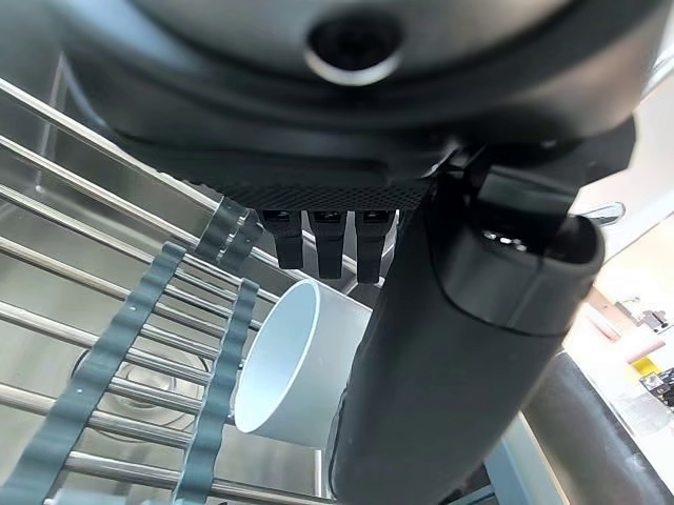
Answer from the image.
Q1. Let me know the depth of the point at x=433, y=444.
A1. Somewhere near 77 millimetres.

Q2. Camera-to-point at x=592, y=256 range?
A2. Roughly 55 millimetres from the viewpoint.

Q3. In terms of distance from the camera, does the point at x=508, y=400 exceed the point at x=469, y=91?
A3. yes

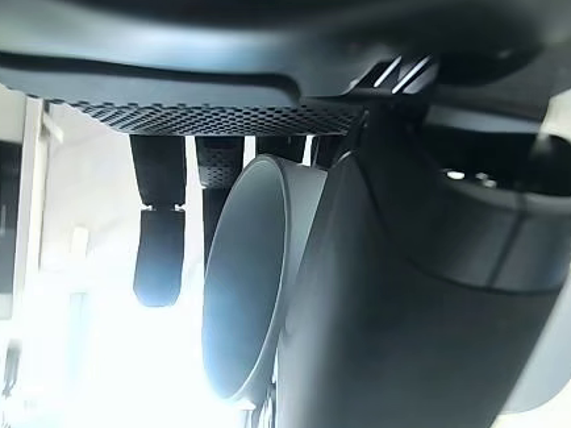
Q4. Let me know the depth of the point at x=171, y=240.
A4. Somewhere near 156 millimetres.

Q5. Camera-to-point at x=475, y=341 range?
A5. Roughly 60 millimetres from the viewpoint.

Q6. In terms of distance from the camera, does the point at x=158, y=190 exceed the point at x=433, y=30?
A6. yes

